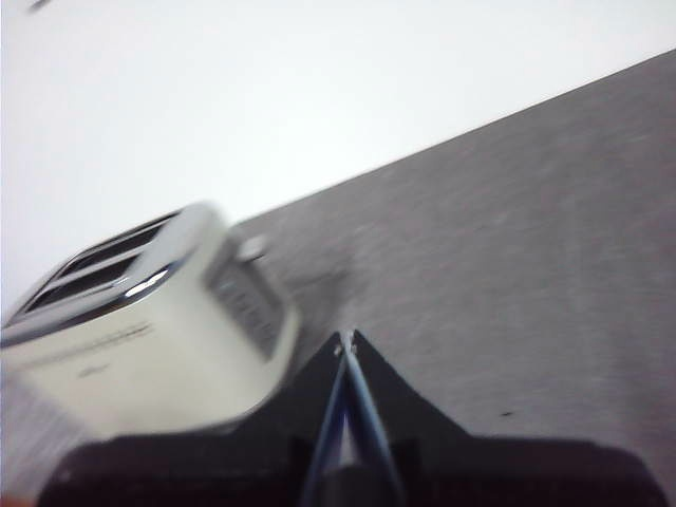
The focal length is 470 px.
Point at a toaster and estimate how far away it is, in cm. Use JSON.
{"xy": [138, 338], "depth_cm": 38.8}
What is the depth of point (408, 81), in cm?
71.9
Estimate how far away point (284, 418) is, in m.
0.084
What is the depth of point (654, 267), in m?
0.380
